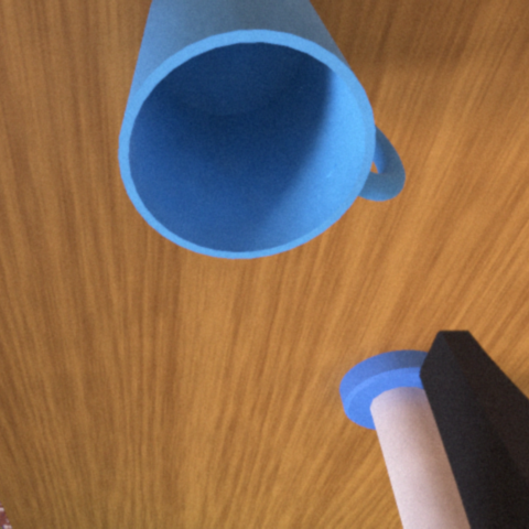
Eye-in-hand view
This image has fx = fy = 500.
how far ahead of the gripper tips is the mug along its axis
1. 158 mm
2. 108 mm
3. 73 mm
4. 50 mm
1
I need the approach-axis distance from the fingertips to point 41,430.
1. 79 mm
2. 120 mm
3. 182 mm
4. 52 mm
3
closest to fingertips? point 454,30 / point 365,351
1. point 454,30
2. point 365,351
1
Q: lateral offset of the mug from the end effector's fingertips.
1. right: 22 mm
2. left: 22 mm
1
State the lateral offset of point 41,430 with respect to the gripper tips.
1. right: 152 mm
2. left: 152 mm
2
